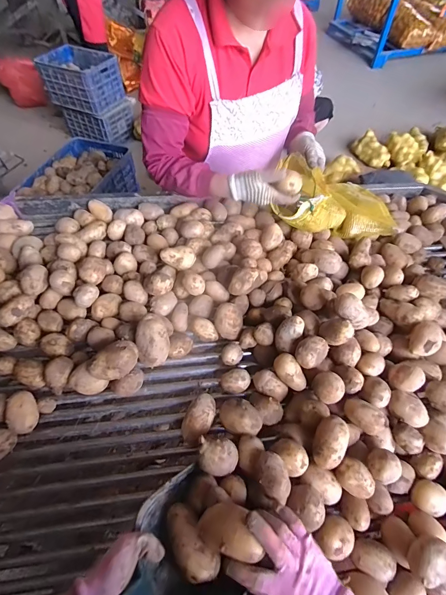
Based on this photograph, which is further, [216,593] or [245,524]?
[216,593]

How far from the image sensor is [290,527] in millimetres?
444

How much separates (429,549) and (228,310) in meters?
0.506

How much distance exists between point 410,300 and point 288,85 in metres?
0.597

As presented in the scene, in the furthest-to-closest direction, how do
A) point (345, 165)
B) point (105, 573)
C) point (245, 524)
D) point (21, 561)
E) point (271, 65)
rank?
point (345, 165), point (271, 65), point (21, 561), point (245, 524), point (105, 573)

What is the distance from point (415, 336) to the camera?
67.3 cm

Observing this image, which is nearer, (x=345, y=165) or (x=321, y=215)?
(x=321, y=215)

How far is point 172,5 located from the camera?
0.613 meters

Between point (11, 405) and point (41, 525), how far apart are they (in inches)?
8.17

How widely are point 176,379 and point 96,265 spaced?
12.86 inches

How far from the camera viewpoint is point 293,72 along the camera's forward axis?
0.770 meters

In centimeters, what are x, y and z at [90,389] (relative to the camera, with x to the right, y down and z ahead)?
(-26.0, 18.1, 62.3)

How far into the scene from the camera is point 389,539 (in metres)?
0.515

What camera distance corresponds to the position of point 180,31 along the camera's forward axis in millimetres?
626

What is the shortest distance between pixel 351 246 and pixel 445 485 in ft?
1.927

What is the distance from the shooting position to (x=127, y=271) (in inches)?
31.18

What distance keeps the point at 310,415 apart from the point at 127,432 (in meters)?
0.351

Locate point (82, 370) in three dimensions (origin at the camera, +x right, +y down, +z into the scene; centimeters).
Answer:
(-27.6, 14.2, 62.3)

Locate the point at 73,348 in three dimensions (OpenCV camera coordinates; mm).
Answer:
(-319, 109, 679)

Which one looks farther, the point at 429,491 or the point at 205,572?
the point at 429,491

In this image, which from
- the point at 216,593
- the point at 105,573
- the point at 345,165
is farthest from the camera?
the point at 345,165

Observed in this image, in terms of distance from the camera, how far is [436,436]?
0.566 metres

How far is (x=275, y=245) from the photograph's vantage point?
0.850 metres
